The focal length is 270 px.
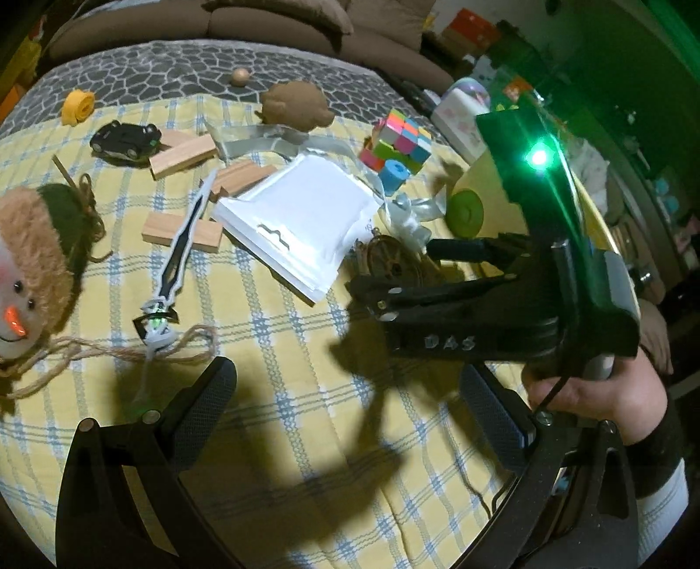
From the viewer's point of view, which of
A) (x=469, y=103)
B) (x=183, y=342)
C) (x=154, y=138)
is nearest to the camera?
(x=183, y=342)

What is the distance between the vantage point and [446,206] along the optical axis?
0.291 m

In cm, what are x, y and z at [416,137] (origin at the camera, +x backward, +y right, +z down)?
(-24.2, 7.1, -14.9)

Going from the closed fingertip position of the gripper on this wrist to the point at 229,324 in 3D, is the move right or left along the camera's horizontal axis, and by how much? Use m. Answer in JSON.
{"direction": "left", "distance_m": 0.063}

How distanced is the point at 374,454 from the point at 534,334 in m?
0.114

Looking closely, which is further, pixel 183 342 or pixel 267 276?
pixel 267 276

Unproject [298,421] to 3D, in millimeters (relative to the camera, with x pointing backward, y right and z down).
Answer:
(-128, -26, 73)

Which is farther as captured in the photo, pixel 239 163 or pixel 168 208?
pixel 239 163

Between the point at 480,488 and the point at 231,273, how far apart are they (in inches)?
9.91

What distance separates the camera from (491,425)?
0.074m

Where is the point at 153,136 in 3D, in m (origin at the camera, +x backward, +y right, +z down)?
(-0.140, -0.143, -0.108)

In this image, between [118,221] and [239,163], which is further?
[239,163]

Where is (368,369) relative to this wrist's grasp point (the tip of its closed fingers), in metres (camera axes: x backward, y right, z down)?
(-0.035, 0.014, 0.020)

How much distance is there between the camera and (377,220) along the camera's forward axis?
0.752 ft

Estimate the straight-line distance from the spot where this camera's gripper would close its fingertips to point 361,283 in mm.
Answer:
53

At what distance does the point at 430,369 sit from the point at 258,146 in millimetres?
225

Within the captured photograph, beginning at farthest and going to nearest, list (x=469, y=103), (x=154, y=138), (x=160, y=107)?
(x=469, y=103)
(x=160, y=107)
(x=154, y=138)

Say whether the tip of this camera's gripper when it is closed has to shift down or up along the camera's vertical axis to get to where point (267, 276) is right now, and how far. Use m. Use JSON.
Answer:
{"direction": "up", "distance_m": 0.038}

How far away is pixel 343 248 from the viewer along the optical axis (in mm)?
187

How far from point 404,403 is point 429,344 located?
0.266 feet

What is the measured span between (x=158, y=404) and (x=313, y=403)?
0.275 ft

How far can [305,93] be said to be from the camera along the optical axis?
7.22 inches

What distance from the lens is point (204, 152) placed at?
0.160m

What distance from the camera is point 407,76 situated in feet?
3.161

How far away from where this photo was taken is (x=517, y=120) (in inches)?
2.81

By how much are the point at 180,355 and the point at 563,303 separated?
174 millimetres

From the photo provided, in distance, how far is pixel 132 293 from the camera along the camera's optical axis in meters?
0.114
